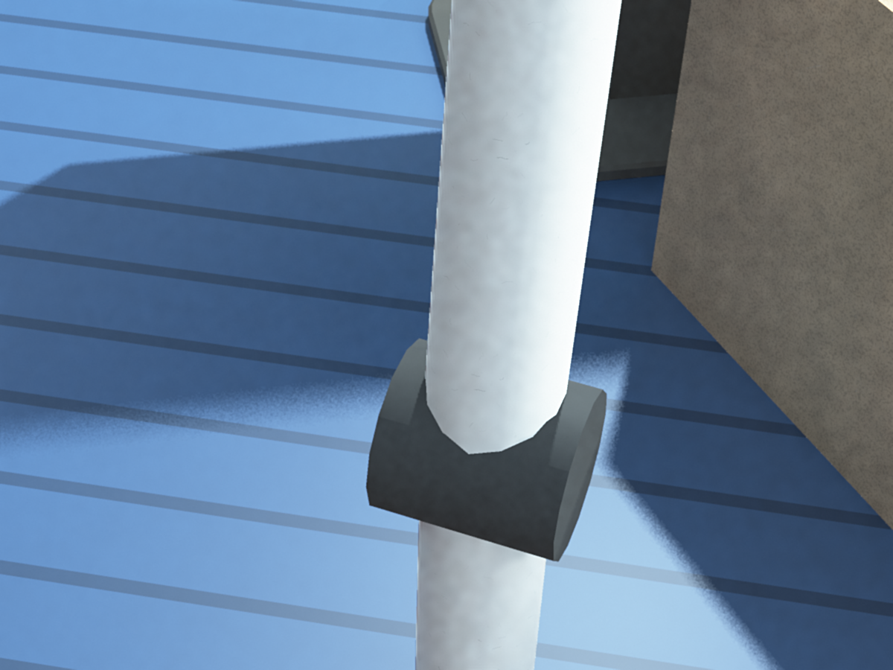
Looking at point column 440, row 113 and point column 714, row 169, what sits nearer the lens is point column 714, row 169.
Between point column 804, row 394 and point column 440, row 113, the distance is 0.270 metres.
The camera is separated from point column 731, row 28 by 0.722 metres.
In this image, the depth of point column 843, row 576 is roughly 0.727 metres.
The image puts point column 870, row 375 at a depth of 0.719 metres.
